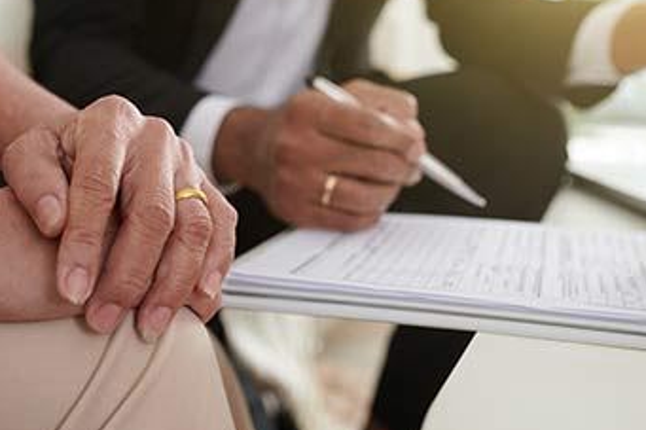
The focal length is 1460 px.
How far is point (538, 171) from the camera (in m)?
1.02
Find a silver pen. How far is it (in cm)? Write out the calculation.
Position in the image: (423, 161)
Edge pixels: (313, 78), (485, 205)
Size in the image = sqrt((485 - 313)^2 + (205 - 78)^2) = 214 px
Real size ≈ 13.0 cm
Distance = focal length * real size / size in the image = 1460 * 13.0 / 214 = 88.7 cm
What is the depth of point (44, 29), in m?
1.08
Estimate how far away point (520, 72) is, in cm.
110.8
